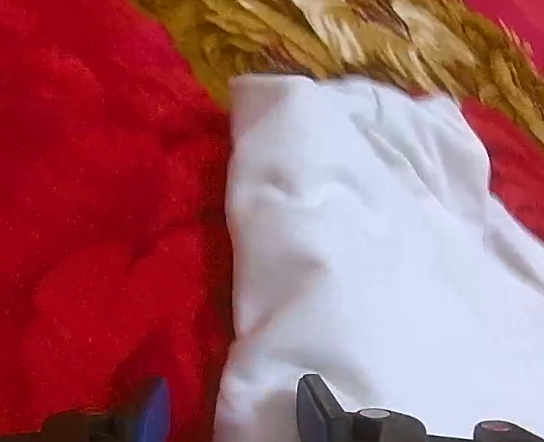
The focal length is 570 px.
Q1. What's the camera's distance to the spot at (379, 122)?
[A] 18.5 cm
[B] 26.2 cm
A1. [B]

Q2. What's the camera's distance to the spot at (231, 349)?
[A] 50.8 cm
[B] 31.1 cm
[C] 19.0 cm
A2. [C]

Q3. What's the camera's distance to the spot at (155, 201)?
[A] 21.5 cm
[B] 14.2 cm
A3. [A]

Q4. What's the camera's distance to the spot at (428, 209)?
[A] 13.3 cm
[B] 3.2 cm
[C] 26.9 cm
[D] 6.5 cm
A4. [C]

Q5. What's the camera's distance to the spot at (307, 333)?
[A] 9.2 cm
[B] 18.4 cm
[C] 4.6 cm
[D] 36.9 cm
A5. [B]

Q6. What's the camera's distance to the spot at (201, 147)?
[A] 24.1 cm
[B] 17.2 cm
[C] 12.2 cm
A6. [A]

